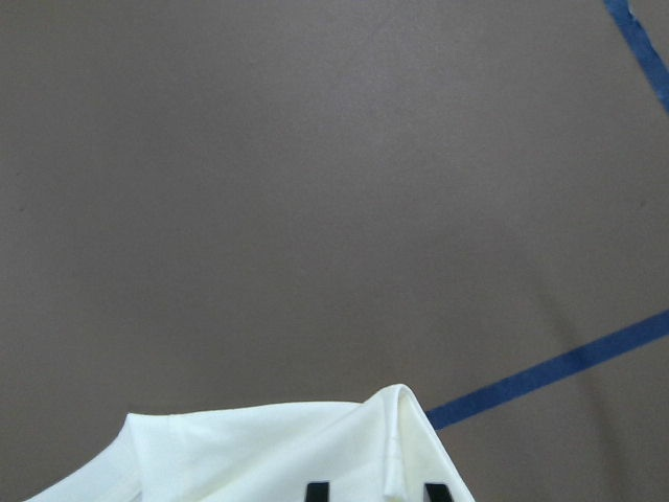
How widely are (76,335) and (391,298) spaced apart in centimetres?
16.8

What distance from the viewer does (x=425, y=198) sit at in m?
0.238

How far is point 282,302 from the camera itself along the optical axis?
24.3 centimetres

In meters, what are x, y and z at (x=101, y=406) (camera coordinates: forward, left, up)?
(0.252, 0.122, -0.082)

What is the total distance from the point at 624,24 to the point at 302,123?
16.4 cm

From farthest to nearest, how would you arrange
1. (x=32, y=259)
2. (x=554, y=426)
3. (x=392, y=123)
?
(x=32, y=259), (x=392, y=123), (x=554, y=426)

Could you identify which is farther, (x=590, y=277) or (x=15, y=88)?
(x=15, y=88)

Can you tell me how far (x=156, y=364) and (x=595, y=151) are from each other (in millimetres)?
241

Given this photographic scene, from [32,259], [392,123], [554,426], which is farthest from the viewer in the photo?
[32,259]

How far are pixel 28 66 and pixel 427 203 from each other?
243 mm

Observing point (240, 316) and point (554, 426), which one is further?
point (240, 316)

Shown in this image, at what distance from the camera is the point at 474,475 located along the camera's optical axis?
22.1 centimetres

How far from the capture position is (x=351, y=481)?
8.72 inches

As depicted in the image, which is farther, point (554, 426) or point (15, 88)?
point (15, 88)

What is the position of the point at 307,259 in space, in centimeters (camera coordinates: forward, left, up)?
(24.4, 1.4, -0.5)

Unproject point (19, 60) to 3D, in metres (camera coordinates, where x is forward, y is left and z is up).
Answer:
(0.282, 0.186, 0.111)

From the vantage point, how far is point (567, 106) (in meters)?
0.233

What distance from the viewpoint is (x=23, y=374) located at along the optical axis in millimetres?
260

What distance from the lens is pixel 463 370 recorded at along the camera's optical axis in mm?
227

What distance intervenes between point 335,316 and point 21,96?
0.730 feet

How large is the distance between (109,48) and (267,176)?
0.400 ft

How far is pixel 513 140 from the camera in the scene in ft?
0.769

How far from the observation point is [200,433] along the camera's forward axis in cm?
23.7
